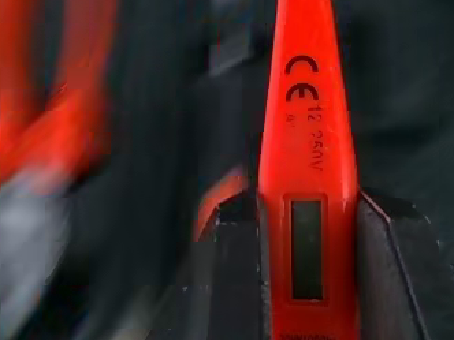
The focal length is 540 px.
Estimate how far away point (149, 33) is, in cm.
18.2
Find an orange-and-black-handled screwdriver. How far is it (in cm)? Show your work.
Location: (308, 179)
Endpoints: (260, 168), (354, 167)
Apparent size = √((354 − 260)² + (168 − 167)²) = 94 px
True size ≈ 1.6 cm
Distance = focal length × true size ÷ apparent size = 540 × 1.6 ÷ 94 = 9.2 cm
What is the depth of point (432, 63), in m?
0.18
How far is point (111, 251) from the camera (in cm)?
17.0
